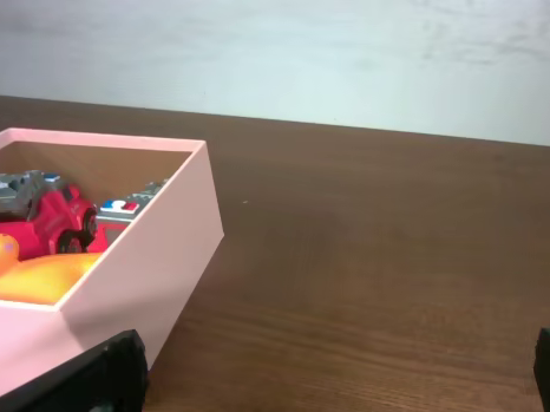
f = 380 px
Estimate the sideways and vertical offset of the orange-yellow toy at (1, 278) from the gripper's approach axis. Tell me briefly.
It's 8.4 inches to the left and 2.8 inches down.

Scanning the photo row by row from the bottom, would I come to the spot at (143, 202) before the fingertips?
No.

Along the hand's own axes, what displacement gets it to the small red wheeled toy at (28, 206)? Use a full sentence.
Move the gripper 9.4 inches to the left, 1.9 inches down and 7.8 inches forward.

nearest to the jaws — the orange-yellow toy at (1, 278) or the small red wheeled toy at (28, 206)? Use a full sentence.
Of the orange-yellow toy at (1, 278) and the small red wheeled toy at (28, 206), the manipulator's fingertips sit nearer to the orange-yellow toy.

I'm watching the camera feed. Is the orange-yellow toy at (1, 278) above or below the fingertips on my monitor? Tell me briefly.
The orange-yellow toy at (1, 278) appears above the fingertips in the image.

